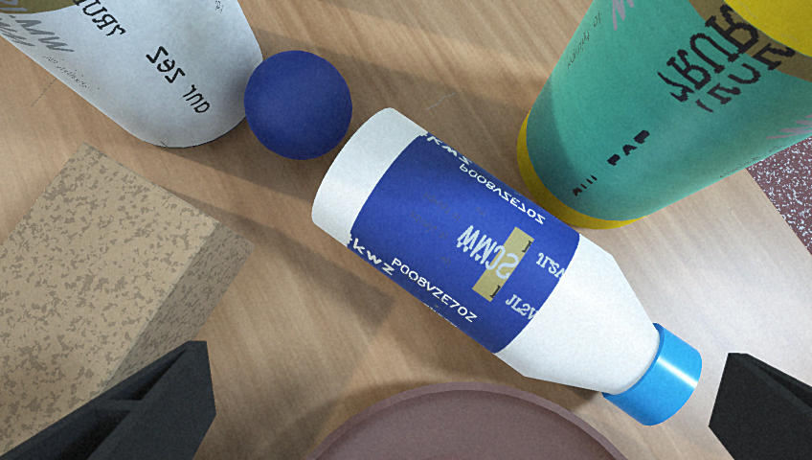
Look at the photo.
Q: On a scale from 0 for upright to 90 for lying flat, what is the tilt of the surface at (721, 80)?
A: 0 deg
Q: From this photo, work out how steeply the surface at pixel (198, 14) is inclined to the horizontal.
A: 90 deg
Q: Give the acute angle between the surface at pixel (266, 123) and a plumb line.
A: 39 deg
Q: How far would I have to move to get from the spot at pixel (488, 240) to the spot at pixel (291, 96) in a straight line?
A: 8.2 centimetres
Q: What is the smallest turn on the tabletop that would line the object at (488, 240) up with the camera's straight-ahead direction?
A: 58 deg
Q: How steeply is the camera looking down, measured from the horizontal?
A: 77 deg
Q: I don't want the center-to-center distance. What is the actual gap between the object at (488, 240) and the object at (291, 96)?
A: 1.4 centimetres
